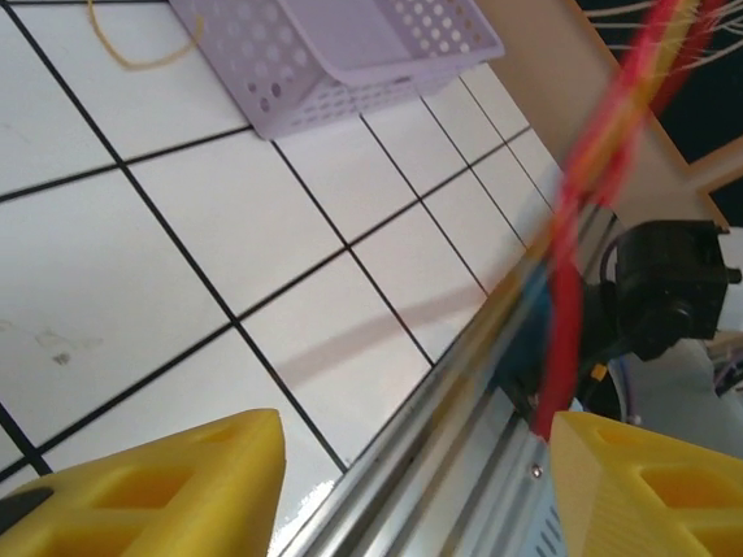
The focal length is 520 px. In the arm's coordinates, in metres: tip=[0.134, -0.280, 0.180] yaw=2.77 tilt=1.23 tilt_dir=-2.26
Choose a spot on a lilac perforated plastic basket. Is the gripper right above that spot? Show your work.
Lilac perforated plastic basket: at (329, 27)
Spot straight below the gripper: (124, 534)
Gap right in the image ≈ 0.039 m
Gap up in the image ≈ 0.388 m
Image right, in the arm's axes = (cos(yaw), sin(yaw)) = (cos(2.77), sin(2.77)) = (-0.932, 0.363)
Image up, in the arm's axes = (-sin(yaw), cos(yaw)) = (-0.363, -0.932)
Move = gap right × image right + gap up × image up = 0.039 × (-0.932, 0.363) + 0.388 × (-0.363, -0.932) = (-0.177, -0.347) m
Goal = tip + move = (0.134, -0.280) + (-0.177, -0.347) = (-0.043, -0.627) m
Distance to move = √((-0.177)² + (-0.347)²) = 0.390 m
Lined up (within 0.02 m)? 0.390 ≥ 0.02, so no
